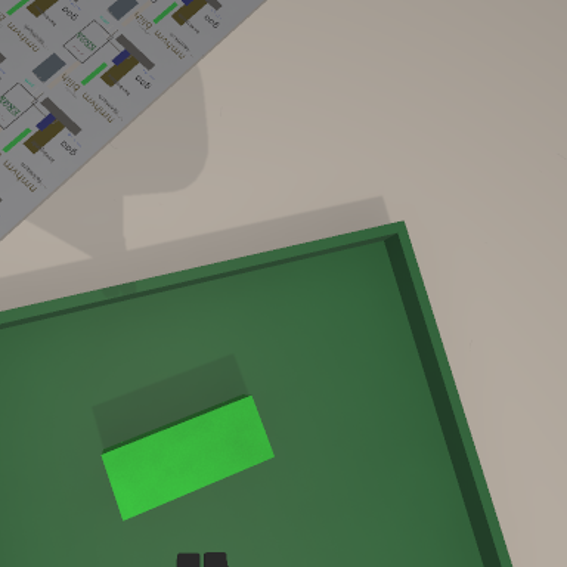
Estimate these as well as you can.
For the arm to point straight at the spot at pixel (332, 270), its up/down shift in the gripper's own frame is 6 cm up.
Out of the block seen at (186, 455) and the tray seen at (186, 353), the TCP is closer to the block.
The side-to-side move that centers the gripper on the spot at pixel (347, 313) is 8 cm to the right.
